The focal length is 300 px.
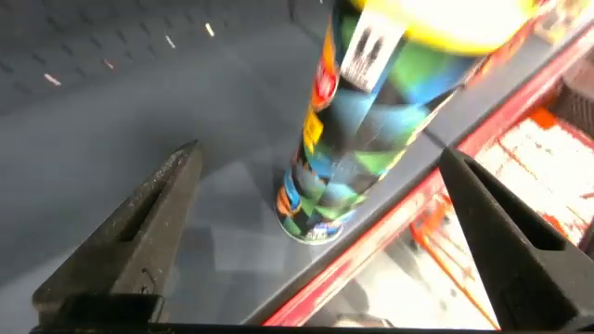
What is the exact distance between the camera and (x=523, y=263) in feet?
0.246

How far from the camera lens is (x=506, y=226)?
0.081 meters

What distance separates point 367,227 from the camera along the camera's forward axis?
0.929 feet

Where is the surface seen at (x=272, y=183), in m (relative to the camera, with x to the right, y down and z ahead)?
(-0.023, 0.012, 0.292)

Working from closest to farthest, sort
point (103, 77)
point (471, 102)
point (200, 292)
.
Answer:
point (200, 292), point (103, 77), point (471, 102)

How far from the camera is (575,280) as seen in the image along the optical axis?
0.066 meters

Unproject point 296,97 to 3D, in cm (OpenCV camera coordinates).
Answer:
(0.0, -8.7, 36.4)

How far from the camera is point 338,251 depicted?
0.270 meters

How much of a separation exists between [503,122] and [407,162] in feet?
0.473

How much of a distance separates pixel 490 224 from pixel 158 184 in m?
0.101

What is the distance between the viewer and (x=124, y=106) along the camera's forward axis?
30.6cm

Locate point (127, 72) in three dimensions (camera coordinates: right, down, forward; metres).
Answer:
(-0.184, -0.107, 0.329)

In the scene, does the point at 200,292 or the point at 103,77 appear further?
the point at 103,77

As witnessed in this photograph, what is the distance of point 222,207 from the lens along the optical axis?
269 millimetres

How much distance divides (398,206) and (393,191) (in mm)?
16

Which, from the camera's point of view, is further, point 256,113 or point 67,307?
point 256,113

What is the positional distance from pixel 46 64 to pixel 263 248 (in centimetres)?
26.4

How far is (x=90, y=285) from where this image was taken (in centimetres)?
6.6

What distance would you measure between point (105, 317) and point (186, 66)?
335 mm

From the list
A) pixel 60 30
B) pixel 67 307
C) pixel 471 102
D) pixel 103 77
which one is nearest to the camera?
pixel 67 307

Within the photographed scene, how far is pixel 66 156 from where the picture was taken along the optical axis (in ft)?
0.875

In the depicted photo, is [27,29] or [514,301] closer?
[514,301]
